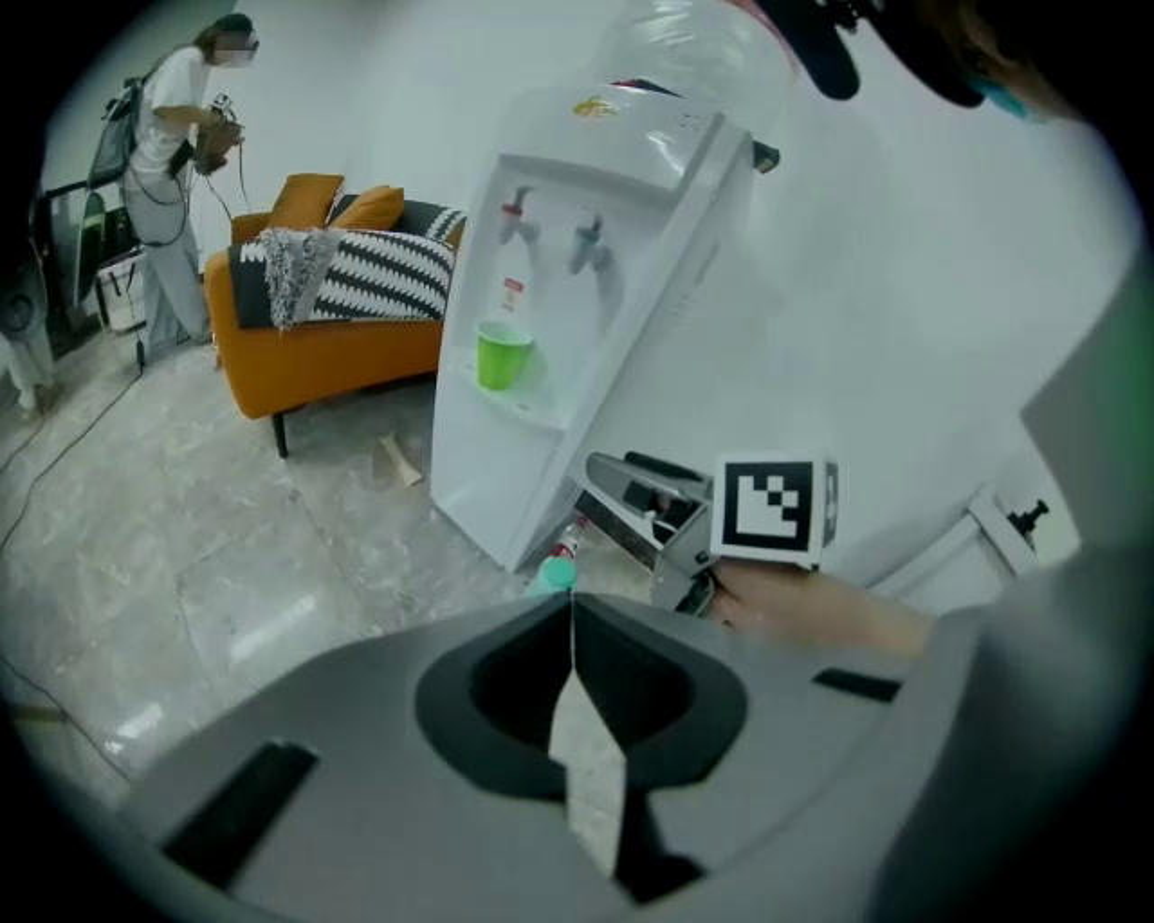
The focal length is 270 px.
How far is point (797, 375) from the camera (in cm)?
41.5
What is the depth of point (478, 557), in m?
0.64
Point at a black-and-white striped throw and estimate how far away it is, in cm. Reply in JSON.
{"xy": [383, 271], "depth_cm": 47.5}
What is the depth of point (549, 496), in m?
0.44
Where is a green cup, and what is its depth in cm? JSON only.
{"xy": [507, 357], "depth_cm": 32.7}
